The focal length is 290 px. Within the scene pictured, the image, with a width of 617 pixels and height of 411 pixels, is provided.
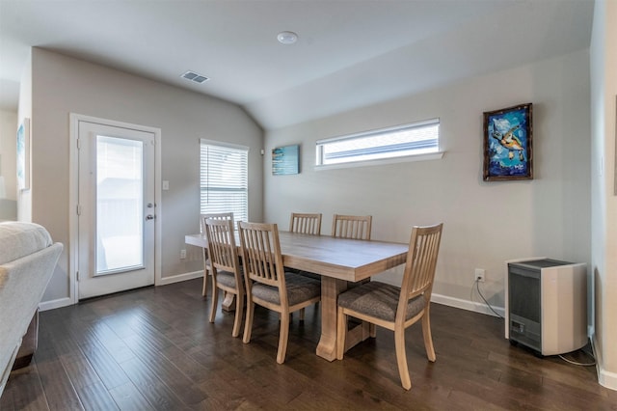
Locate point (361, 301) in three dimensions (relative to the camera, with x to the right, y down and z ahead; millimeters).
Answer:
(344, 628, 1879)

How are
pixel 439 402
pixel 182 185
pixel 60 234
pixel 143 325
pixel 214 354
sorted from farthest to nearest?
pixel 182 185 → pixel 60 234 → pixel 143 325 → pixel 214 354 → pixel 439 402

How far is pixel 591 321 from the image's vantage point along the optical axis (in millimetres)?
2266

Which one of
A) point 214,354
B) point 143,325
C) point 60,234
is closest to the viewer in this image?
point 214,354

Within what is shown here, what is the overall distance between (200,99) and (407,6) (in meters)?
3.01

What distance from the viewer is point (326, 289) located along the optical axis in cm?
206

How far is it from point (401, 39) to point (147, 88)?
120 inches

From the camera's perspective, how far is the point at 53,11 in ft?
7.50

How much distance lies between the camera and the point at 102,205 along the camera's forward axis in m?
3.28

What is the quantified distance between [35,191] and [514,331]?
4426 millimetres

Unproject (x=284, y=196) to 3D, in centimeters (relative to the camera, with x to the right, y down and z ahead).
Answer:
(-38, -15, 468)

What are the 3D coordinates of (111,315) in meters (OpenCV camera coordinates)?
(-1.88, 1.05, 2.74)

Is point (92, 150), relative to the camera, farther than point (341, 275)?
Yes

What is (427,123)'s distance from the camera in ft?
10.3

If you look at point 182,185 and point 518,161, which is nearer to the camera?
point 518,161

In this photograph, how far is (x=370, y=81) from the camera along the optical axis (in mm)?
3277

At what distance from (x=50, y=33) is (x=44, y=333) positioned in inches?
103

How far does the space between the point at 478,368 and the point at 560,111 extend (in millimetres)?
2174

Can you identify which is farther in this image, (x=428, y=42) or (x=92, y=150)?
(x=92, y=150)

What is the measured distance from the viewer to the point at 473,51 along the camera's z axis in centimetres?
261

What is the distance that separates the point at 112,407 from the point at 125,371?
345 mm

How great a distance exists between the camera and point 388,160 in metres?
3.42

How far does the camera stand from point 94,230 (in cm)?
321
